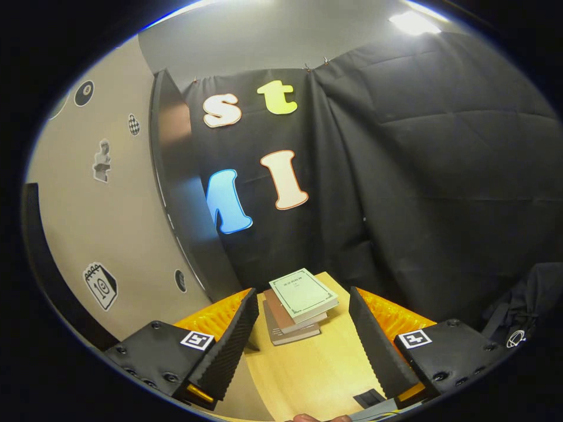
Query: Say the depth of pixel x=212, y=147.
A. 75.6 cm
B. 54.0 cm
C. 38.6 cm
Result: A. 75.6 cm
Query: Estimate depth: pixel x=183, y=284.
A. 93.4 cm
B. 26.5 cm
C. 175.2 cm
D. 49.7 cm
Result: B. 26.5 cm
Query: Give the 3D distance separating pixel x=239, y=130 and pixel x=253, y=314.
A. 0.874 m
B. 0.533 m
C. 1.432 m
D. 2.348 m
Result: A. 0.874 m
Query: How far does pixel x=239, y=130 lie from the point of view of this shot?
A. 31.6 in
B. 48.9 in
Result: A. 31.6 in
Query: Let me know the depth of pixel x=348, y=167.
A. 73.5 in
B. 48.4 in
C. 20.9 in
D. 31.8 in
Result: D. 31.8 in
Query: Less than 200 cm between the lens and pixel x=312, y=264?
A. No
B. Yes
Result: B. Yes
